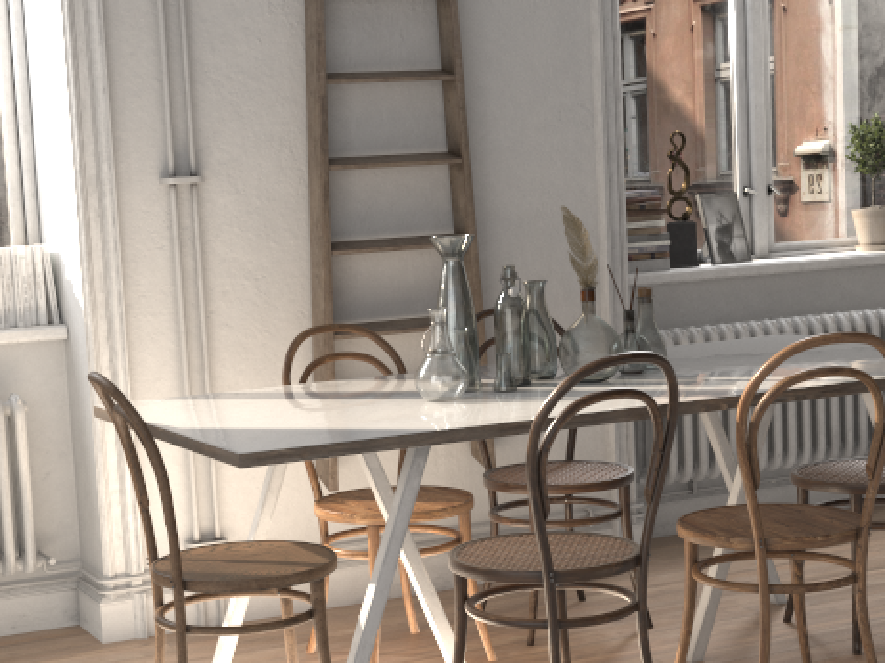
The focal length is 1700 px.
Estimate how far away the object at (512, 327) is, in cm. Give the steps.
Edges: (509, 265), (512, 389)
Real size ≈ 31.4 cm
Size in the image = sqrt((512 - 509)^2 + (389 - 265)^2) = 124 px
Distance from the camera = focal length * real size / size in the image = 1700 * 31.4 / 124 = 430.5 cm
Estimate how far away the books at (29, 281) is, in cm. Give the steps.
Edges: (27, 246), (35, 326)
Real size ≈ 25.1 cm
Size in the image = sqrt((35 - 27)^2 + (326 - 246)^2) = 80 px
Distance from the camera = focal length * real size / size in the image = 1700 * 25.1 / 80 = 533.4 cm
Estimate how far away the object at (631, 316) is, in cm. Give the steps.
Edges: (614, 273), (640, 351)
Real size ≈ 21.3 cm
Size in the image = sqrt((640 - 614)^2 + (351 - 273)^2) = 82 px
Distance from the camera = focal length * real size / size in the image = 1700 * 21.3 / 82 = 441.6 cm
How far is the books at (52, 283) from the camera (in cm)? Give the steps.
Edges: (48, 250), (57, 323)
Real size ≈ 22.8 cm
Size in the image = sqrt((57 - 48)^2 + (323 - 250)^2) = 74 px
Distance from the camera = focal length * real size / size in the image = 1700 * 22.8 / 74 = 523.8 cm
